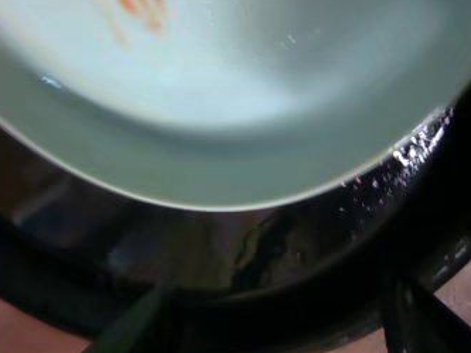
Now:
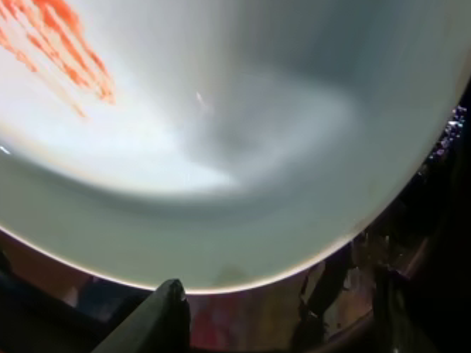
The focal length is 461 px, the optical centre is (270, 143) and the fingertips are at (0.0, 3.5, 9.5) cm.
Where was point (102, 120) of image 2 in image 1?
[145, 49]
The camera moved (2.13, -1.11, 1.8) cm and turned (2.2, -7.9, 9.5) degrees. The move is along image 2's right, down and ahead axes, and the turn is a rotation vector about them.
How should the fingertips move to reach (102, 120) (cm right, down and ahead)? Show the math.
In image 1: (145, 49)
Lens distortion: small
With the camera's turn undone = (145, 49) rotated by (-2.2, 7.9, -9.5) degrees = (200, 86)
Shift in x = 200 − 102 = 98 px
Pixels from centre = 200 − 270 = -70 px
Depth = (focal length × move right − pixels from centre × move ahead) ÷ shift = (461 × 2.13 − (-70) × 1.8) ÷ 98 = (981.93 − (-126)) ÷ 98 = 1107.93 ÷ 98 = 11.3 cm
Right of the camera = (x − centre x) × depth ÷ focal length = (102 − 270) × 11.3 ÷ 461 = -4.1 cm
Down from the camera = (y − centre y) × depth ÷ focal length = (120 − 143) × 11.3 ÷ 461 = -0.6 cm
Offset = (right, down, depth) − fingertips = (-4.1, -0.6, 11.3) − (0.0, 3.5, 9.5) = (-4.1, -4.1, 1.8) cm
If I closed now, would that point be between the fingertips? no
